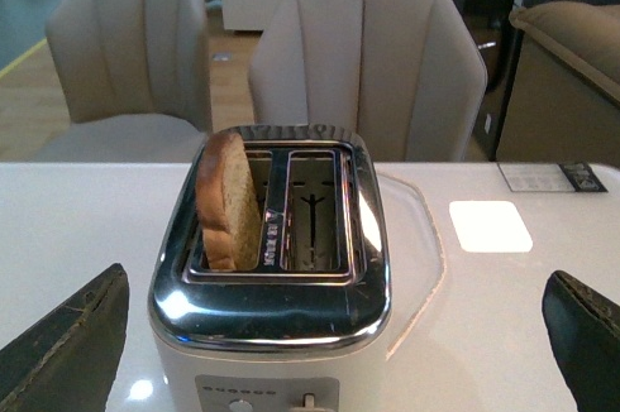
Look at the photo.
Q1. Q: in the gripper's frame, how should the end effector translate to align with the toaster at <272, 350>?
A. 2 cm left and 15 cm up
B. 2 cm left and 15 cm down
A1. B

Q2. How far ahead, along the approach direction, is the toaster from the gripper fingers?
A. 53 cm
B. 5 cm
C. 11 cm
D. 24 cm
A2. C

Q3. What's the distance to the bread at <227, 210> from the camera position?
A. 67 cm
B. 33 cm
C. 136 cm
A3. B

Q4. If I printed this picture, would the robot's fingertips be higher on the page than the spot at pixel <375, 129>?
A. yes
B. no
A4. B

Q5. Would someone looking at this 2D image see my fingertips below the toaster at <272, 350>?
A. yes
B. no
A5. B

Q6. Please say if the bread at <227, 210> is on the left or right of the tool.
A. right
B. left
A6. B

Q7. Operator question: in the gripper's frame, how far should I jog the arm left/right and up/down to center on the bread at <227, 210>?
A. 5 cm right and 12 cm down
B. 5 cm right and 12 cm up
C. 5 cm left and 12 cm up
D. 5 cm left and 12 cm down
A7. D

